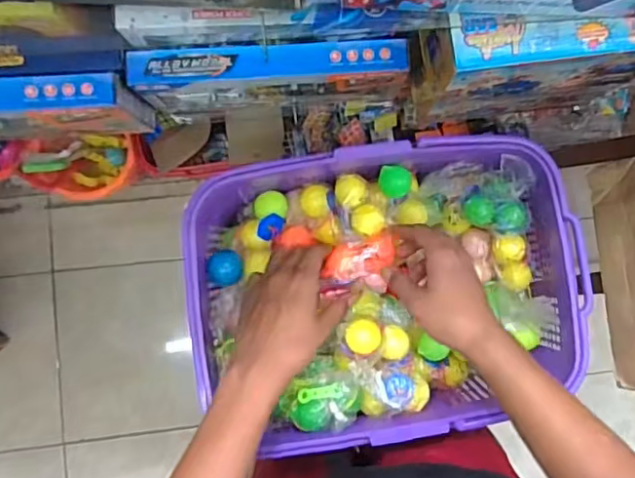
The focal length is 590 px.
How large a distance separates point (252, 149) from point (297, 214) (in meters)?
0.560

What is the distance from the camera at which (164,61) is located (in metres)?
0.748

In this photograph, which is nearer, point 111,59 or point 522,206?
point 522,206

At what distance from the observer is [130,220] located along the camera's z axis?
5.023 feet

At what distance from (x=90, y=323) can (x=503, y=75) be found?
119.6 cm

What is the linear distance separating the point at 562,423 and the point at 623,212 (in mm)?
297

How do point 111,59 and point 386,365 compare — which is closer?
point 386,365

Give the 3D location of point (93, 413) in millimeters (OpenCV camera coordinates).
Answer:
(-516, 405, 1498)

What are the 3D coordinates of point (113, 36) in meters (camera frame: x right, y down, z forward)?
(-0.236, -0.242, 0.719)

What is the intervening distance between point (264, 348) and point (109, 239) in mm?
1090

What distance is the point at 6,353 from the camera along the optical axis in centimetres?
142.5

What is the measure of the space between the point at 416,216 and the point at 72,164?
0.799 meters

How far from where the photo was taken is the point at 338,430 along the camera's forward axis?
1.931 ft

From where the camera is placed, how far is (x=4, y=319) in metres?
1.469

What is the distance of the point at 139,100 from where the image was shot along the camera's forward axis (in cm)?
81.8

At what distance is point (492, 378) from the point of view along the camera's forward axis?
1.629 ft

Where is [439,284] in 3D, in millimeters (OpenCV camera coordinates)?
(117, 41, 539)

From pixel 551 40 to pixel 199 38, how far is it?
43.8 centimetres

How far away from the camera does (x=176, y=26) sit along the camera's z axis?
2.287 feet

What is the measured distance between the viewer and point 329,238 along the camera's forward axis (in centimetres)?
65.2
